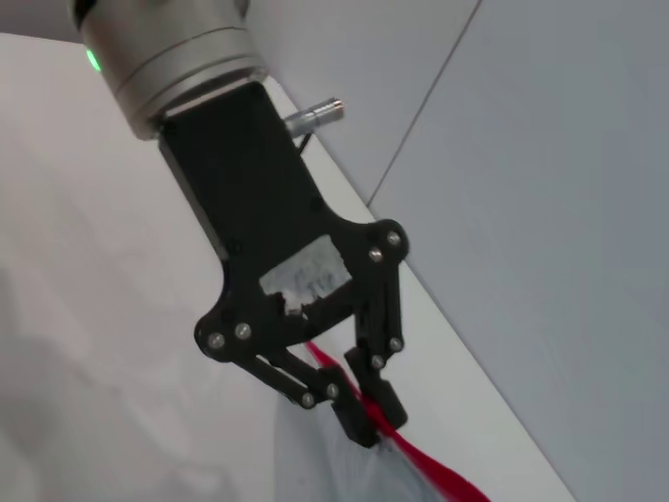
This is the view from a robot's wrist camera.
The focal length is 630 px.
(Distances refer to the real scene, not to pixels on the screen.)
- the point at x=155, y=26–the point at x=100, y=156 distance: 36.5cm
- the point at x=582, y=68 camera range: 46.0cm
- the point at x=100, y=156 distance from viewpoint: 54.4cm
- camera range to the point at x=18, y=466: 33.4cm
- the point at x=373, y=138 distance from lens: 66.0cm
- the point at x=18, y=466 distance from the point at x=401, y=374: 27.5cm
